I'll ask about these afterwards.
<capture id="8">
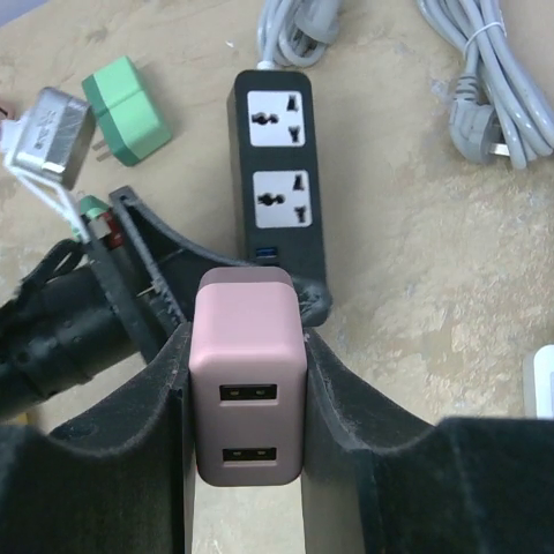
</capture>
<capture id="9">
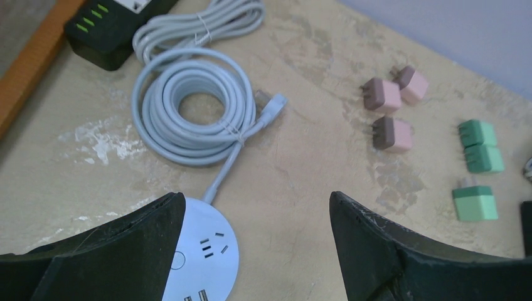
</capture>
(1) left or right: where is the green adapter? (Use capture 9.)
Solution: Right
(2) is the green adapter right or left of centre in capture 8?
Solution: Left
